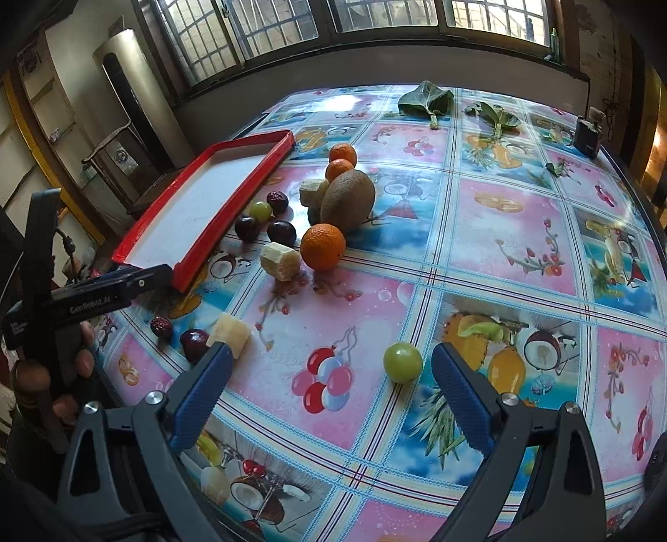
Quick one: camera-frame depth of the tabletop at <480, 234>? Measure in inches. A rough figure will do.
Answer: 8 inches
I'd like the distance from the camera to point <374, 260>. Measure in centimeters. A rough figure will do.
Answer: 20 centimeters
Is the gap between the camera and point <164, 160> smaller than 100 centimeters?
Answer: no
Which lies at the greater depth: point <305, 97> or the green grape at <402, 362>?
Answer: point <305, 97>
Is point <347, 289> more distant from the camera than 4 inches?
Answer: yes
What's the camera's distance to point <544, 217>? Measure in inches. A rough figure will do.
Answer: 7 inches
